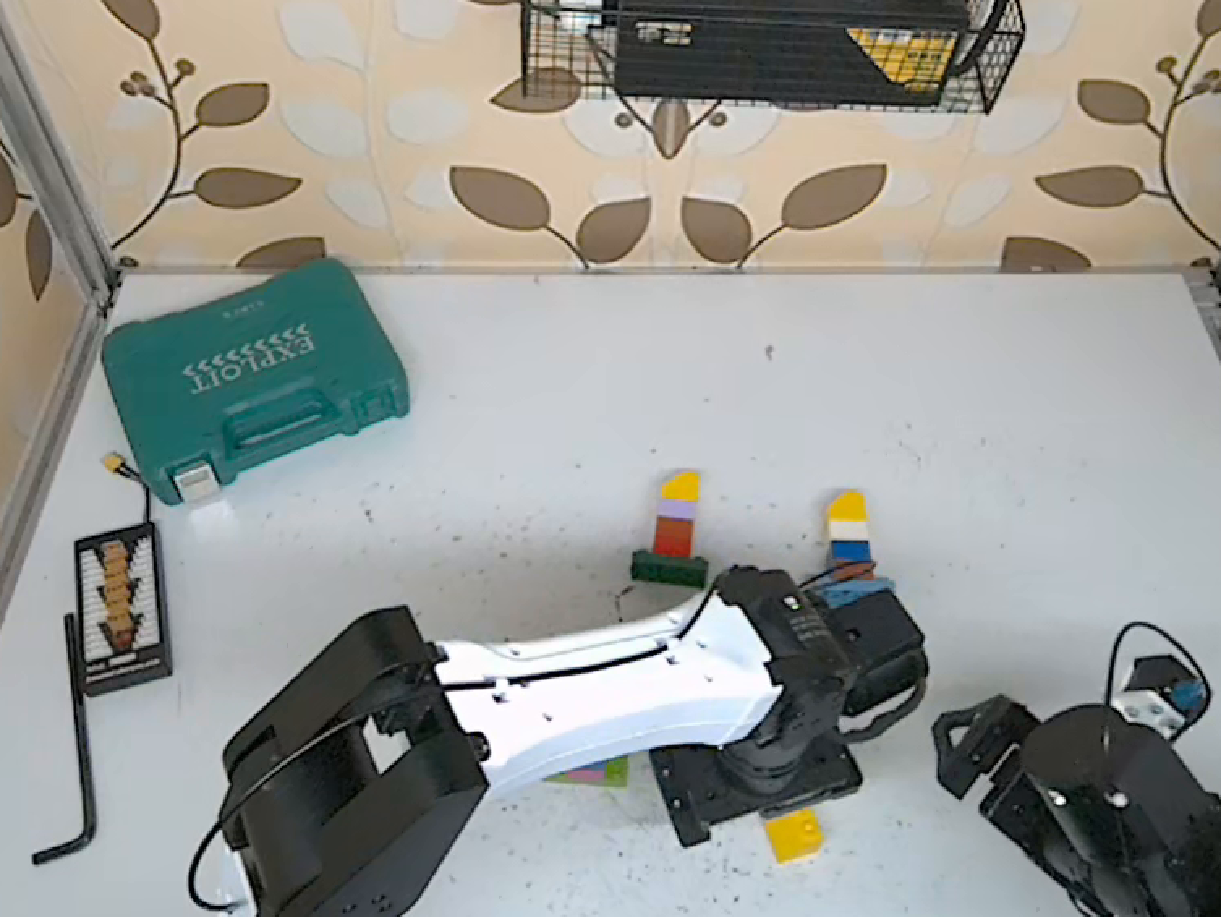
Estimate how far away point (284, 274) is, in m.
1.179
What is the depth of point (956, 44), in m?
0.850
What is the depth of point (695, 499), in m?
1.066
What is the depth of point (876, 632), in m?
0.678
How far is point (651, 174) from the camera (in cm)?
116.5
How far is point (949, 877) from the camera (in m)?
0.852
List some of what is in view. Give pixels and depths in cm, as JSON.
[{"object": "red black cable yellow plug", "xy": [112, 460], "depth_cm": 107.7}, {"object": "black battery charger in basket", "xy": [904, 17], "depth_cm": 82.8}, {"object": "black allen key", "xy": [72, 629], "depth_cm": 95.9}, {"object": "green plastic tool case", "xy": [206, 389], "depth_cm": 107.1}]
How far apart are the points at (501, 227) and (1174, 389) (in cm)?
67.6
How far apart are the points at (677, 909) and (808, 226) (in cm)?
66.8
